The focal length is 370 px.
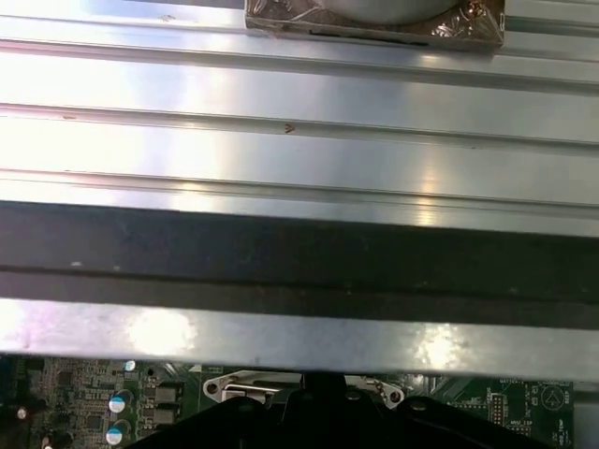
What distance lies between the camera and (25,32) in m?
0.224

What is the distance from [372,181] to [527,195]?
0.099m

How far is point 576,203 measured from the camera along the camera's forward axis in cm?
23.3

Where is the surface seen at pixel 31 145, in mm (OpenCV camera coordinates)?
(-160, -50, 222)

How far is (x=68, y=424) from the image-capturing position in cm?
18.4

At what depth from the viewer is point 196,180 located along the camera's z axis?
0.227 m

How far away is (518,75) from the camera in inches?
9.23

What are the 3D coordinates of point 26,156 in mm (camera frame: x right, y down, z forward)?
(-163, -43, 221)

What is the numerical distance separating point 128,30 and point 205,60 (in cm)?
5.0

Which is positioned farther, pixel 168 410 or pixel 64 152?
pixel 64 152

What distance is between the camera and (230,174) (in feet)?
0.742

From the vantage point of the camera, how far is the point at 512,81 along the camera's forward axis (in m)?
0.238

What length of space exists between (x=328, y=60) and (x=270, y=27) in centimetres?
4.1

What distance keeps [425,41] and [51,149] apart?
238 millimetres

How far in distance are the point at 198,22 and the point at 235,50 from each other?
29 millimetres

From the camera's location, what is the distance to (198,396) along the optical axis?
0.616ft

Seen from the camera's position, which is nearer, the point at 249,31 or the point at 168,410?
the point at 168,410

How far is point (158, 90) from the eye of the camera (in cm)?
22.7

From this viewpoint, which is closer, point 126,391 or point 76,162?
point 126,391

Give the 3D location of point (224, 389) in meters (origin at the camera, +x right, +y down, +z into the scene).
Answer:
(-0.037, 0.081, 0.186)

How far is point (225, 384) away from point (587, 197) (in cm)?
24.6
